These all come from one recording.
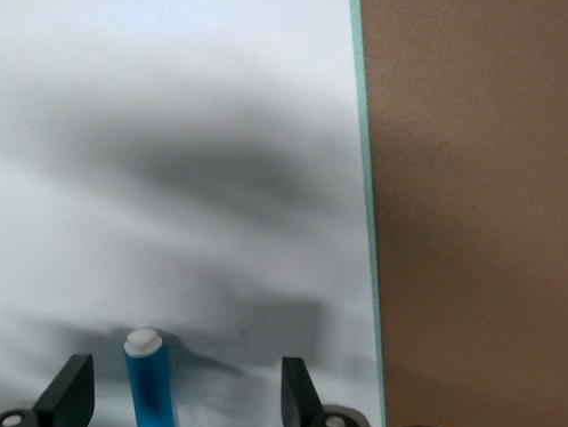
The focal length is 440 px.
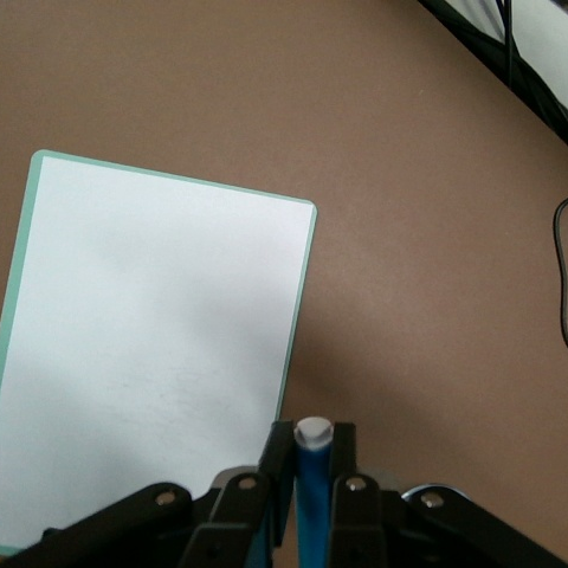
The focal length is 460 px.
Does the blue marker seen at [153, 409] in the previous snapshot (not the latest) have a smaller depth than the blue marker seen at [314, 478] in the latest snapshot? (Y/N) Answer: N.
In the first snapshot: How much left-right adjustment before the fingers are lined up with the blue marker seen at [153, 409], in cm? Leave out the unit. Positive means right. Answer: -1.6
